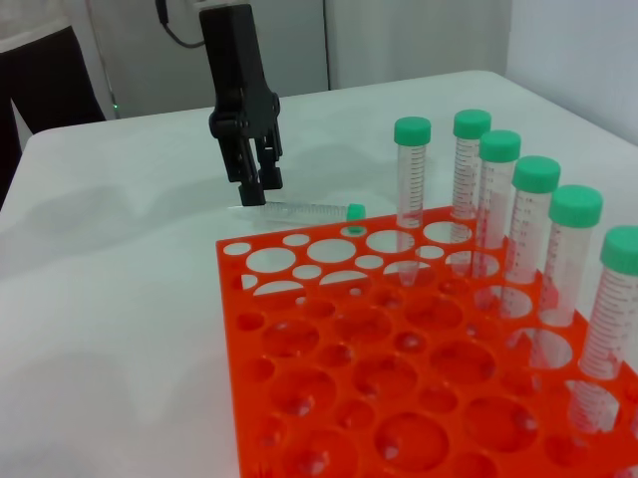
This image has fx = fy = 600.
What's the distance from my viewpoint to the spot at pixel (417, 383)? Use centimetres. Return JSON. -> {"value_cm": 27.4}
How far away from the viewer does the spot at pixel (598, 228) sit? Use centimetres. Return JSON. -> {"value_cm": 48.2}
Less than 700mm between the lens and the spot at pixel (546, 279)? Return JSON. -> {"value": true}
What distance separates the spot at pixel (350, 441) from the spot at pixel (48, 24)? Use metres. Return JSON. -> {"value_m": 1.085}
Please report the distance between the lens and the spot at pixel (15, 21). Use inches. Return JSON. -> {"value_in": 41.3}
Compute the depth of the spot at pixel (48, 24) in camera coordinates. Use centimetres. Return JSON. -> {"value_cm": 109.0}
